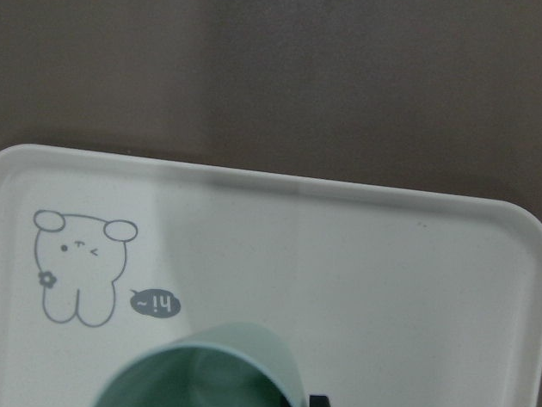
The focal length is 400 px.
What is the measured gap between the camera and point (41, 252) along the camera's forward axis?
22.4 cm

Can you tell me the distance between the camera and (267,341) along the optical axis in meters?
0.216

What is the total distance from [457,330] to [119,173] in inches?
7.96

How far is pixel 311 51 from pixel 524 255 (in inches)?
6.12

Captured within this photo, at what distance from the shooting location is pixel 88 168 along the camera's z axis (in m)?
0.218

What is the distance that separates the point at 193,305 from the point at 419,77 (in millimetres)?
175

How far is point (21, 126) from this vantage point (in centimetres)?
22.6

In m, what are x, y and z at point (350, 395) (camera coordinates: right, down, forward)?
(0.044, 0.105, 0.218)

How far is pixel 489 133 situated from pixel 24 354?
0.287 metres

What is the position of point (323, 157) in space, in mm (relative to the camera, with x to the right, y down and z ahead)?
(28, -25, 217)

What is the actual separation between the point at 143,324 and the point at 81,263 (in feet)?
0.161

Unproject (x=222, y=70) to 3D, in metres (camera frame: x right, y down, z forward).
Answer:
(-0.027, -0.073, 0.218)

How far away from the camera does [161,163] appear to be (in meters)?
0.212

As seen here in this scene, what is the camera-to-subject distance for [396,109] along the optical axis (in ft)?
0.700

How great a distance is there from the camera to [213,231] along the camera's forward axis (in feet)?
0.715

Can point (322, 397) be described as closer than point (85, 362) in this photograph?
Yes

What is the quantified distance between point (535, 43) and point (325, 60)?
11.0cm

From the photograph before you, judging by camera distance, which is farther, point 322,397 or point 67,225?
point 67,225

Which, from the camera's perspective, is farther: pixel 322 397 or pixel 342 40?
pixel 342 40

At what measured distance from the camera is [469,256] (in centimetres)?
20.9

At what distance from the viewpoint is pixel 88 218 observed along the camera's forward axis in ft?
0.728
